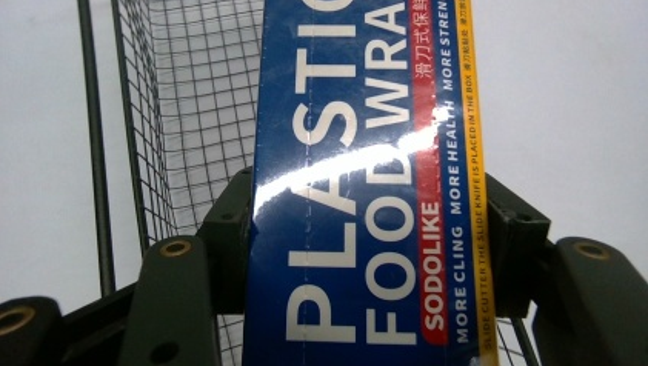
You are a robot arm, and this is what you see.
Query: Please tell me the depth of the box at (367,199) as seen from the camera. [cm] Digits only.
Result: 7.7
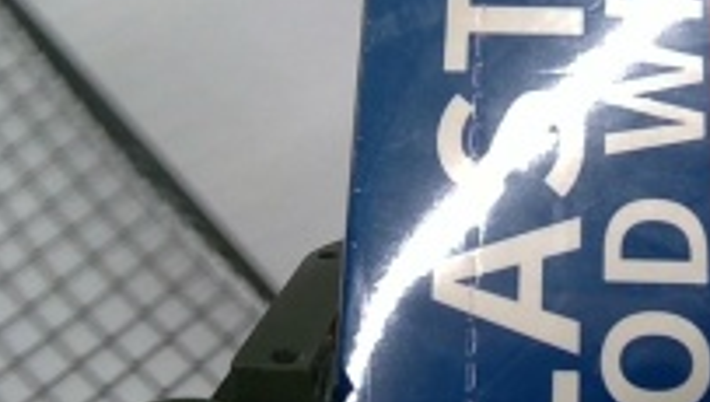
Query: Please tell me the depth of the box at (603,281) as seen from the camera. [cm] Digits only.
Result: 7.3
